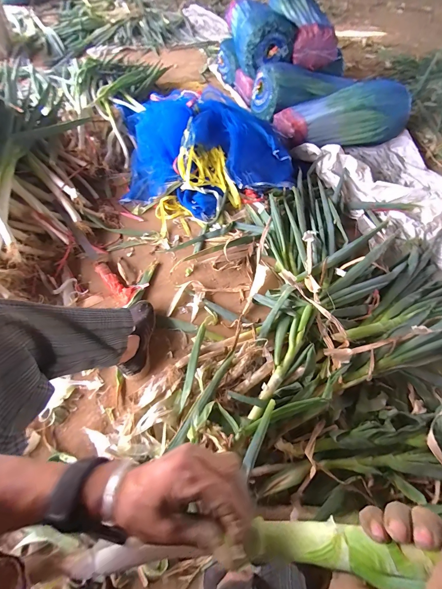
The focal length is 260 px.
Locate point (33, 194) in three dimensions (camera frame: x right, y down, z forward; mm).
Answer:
(-670, -358, 954)

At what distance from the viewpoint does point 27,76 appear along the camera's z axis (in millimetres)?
1371

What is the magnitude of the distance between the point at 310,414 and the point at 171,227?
0.829 m

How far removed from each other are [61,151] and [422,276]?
4.841 feet

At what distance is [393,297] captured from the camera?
33.85 inches

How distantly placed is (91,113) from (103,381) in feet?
3.747

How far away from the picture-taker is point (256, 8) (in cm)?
144.4

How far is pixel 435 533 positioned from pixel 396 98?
171.6cm

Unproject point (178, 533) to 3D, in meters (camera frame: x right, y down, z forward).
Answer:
(-0.033, 0.188, 0.211)

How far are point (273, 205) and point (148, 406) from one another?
0.843m

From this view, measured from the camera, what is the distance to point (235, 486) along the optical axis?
223mm

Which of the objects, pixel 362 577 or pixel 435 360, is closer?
pixel 362 577

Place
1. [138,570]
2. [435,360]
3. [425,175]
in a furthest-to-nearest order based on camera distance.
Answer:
[425,175]
[435,360]
[138,570]

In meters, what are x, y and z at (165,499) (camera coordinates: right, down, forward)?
(-0.044, 0.163, 0.214)

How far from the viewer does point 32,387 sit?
0.409m

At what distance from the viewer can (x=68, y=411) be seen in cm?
69.9

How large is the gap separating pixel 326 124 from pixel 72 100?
1263 mm

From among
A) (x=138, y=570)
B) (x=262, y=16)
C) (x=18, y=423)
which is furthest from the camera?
(x=262, y=16)

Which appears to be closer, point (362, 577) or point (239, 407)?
point (362, 577)

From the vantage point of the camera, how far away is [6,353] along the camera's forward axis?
15.07 inches

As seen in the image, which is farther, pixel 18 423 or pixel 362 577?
pixel 18 423

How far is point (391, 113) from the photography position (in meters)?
1.304

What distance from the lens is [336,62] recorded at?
1.517 metres
